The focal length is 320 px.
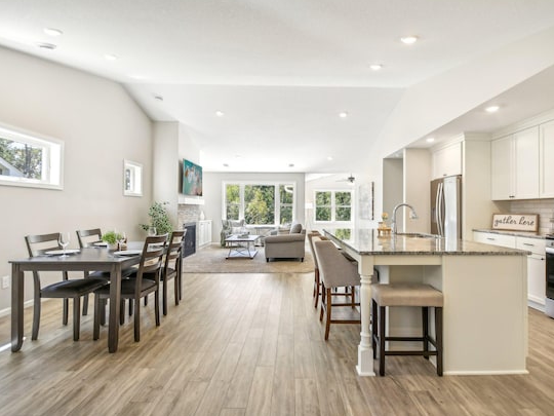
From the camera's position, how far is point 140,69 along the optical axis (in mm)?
4576

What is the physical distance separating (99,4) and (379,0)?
7.68 ft

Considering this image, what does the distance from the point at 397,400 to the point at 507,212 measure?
12.8 feet

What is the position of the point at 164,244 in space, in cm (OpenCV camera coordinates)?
(-115, 38, 332)

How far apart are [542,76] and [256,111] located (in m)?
4.82

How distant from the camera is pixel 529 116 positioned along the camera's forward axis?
3744mm

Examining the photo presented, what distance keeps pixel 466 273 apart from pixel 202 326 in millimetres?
2481

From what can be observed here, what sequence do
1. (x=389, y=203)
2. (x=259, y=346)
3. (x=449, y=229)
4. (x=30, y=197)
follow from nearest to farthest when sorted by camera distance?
1. (x=259, y=346)
2. (x=30, y=197)
3. (x=449, y=229)
4. (x=389, y=203)

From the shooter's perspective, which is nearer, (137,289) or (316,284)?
(137,289)

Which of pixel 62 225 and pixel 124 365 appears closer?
pixel 124 365

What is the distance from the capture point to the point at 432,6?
2.46 meters

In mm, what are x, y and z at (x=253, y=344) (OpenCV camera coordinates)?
(-196, 1200, 2805)

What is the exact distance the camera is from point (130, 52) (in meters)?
3.90

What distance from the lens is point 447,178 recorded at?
16.3ft

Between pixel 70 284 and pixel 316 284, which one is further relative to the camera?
pixel 316 284

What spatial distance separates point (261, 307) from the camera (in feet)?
12.6

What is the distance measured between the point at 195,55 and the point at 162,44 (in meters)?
0.41

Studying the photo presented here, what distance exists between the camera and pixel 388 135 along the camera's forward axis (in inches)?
260

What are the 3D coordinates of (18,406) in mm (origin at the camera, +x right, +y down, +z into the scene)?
(-1539, 1186, 1995)

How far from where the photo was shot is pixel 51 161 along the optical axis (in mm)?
4457

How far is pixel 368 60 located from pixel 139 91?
4228mm

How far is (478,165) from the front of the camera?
14.9 ft

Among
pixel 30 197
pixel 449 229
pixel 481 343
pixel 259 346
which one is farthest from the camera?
pixel 449 229
